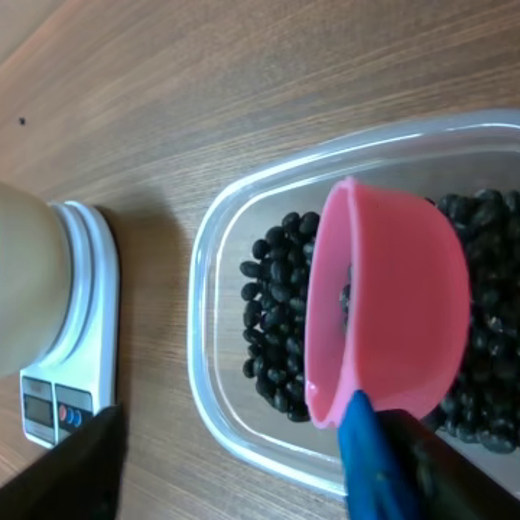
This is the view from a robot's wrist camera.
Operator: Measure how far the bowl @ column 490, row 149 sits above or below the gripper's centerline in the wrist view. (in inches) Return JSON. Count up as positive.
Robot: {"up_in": 1.7}
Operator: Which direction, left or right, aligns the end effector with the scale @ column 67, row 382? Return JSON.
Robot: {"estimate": "left"}
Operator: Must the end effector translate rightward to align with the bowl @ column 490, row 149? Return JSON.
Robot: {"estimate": true}
